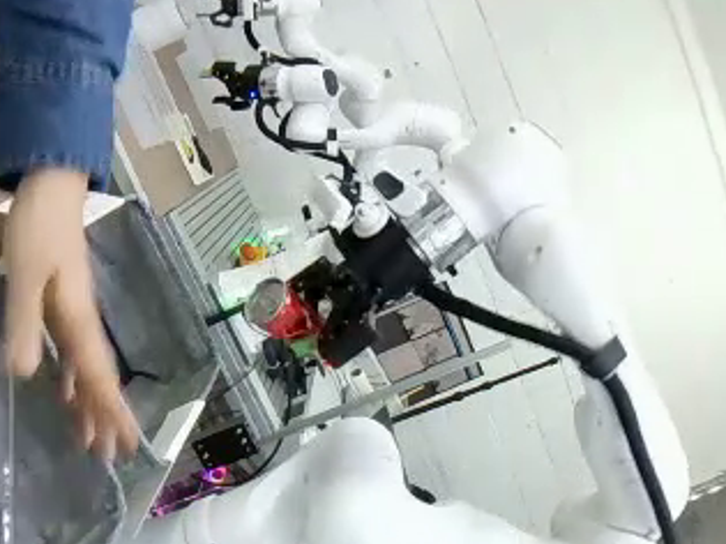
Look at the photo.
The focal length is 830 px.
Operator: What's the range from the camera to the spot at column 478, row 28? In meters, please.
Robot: Around 2.704 meters.
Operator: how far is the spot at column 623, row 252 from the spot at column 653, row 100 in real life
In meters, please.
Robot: Around 0.550 meters.
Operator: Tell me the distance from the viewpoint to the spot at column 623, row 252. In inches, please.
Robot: Around 113.0 inches.
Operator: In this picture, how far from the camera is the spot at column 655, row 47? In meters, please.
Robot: Around 2.710 meters.
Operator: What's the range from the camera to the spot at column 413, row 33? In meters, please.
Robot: Around 2.706 meters.
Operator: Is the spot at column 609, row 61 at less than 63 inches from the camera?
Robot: No.
